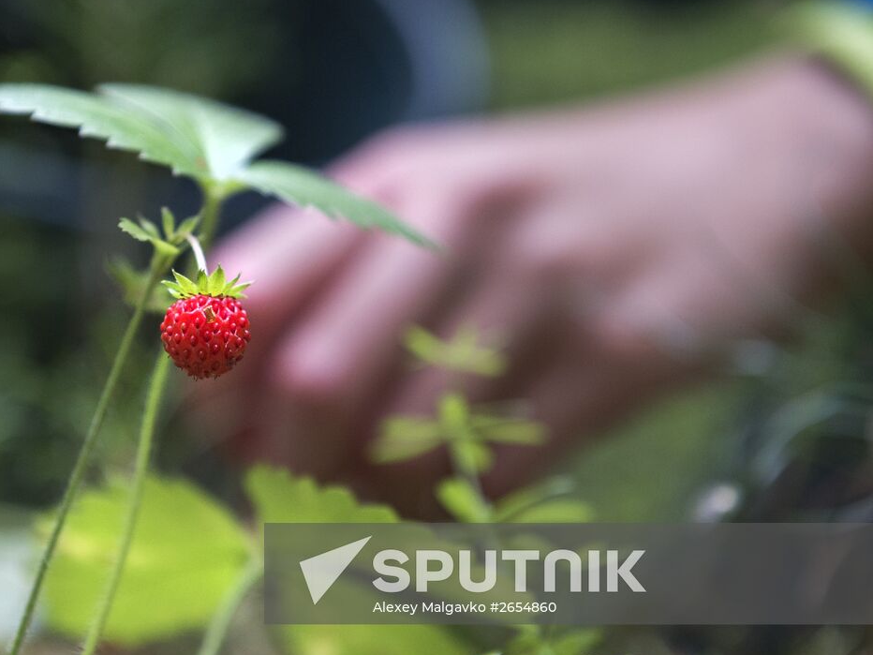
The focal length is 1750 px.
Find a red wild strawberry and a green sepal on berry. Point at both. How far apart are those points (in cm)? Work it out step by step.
Red wild strawberry: at (206, 324), depth ≈ 22.3 cm
Green sepal on berry: at (206, 286), depth ≈ 22.3 cm
Offset in the image plane ≈ 0.5 cm
Depth offset = 22.3 - 22.3 = 0.0 cm
Straight-line distance = √(offset in the image plane² + depth offset²) = √(0.5² + 0.0²) = 0.5 cm
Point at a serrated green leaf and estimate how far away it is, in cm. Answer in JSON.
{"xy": [90, 120], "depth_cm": 24.6}
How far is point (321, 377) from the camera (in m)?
0.37
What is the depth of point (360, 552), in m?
0.26
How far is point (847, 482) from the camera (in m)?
0.32
